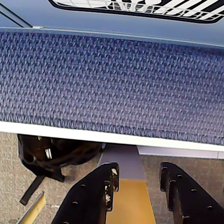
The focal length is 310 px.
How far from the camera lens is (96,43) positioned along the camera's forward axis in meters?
0.30

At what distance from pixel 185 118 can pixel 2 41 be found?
20.3 cm

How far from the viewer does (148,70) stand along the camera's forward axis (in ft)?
1.01

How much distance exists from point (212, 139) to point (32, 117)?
190mm

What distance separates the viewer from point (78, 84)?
1.022ft

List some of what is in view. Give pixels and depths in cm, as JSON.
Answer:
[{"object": "blue textured mat", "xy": [112, 79], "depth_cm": 31.0}]

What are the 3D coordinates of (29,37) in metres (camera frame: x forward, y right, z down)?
(0.306, -0.083, -0.075)

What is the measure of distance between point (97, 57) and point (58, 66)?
40mm

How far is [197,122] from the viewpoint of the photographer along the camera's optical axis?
1.034ft

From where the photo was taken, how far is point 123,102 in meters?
0.31

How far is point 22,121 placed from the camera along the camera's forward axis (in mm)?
323

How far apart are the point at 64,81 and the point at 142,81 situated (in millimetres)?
79

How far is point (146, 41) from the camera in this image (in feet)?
0.99

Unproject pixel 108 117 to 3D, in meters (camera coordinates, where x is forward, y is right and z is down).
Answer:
(0.316, -0.003, 0.006)

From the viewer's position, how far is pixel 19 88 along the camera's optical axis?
12.40 inches
